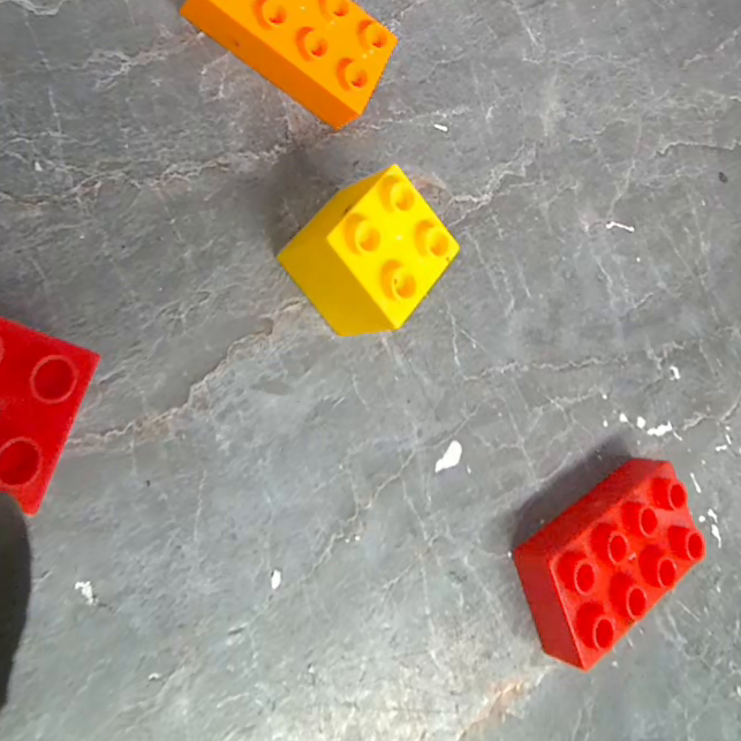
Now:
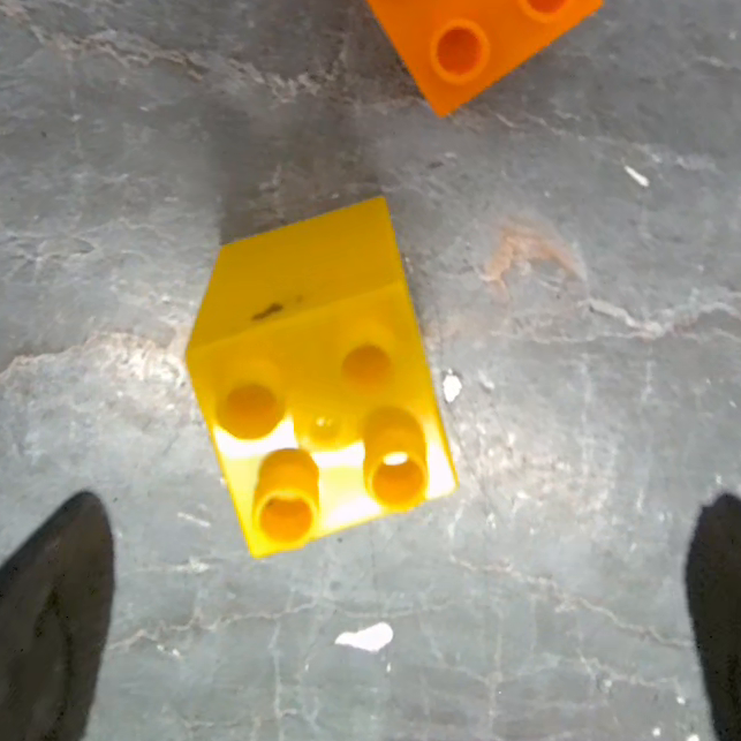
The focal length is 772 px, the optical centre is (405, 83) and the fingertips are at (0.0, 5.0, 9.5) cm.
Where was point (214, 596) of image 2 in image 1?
[362, 483]
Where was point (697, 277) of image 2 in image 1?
[489, 163]
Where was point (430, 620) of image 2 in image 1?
[474, 424]
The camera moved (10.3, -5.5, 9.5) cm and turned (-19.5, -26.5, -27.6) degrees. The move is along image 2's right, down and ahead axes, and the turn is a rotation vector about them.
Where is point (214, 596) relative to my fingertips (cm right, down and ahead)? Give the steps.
Match in image 1: (362, 483)
Lens distortion: small
With the camera's turn undone = (362, 483) rotated by (19.5, 26.5, 27.6) degrees = (596, 227)
Parallax in x = 596 - 214 = 382 px
Pixels from centre = 596 - 405 = 191 px
Depth = (focal length · move right - pixels from centre · move ahead) / parallax = (772 · 10.3 - 191 · 9.5) / 382 = (7951.6 - 1814.5) / 382 = 6137.1 / 382 = 16.1 cm
Right of the camera ≈ -4.0 cm
Down from the camera ≈ 10.0 cm
Offset = (right, down, depth) - fingertips = (-4.0, 10.0, 16.1) - (0.0, 5.0, 9.5) = (-4.0, 5.0, 6.6) cm
Is that point where the fingertips would close? no
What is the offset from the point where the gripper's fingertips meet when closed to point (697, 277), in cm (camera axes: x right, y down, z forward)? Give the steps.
Match in image 1: (489, 163)
Lens distortion: small
With the camera's turn undone = (489, 163) rotated by (19.5, 26.5, 27.6) degrees = (902, 28)
Parallax in y = 28 - 277 = -249 px
Pixels from centre = 28 - 83 = -55 px
Depth = (focal length · move down - pixels from centre · move ahead) / parallax = (772 · (-5.5) - (-55) · 9.5) / (-249) = (-4246 - (-522.5)) / (-249) = -3723.5 / (-249) = 15.0 cm
Right of the camera ≈ 5.7 cm
Down from the camera ≈ 3.5 cm
Offset = (right, down, depth) - fingertips = (5.7, 3.5, 15.0) - (0.0, 5.0, 9.5) = (5.7, -1.5, 5.5) cm
Is that point where the fingertips would close? no
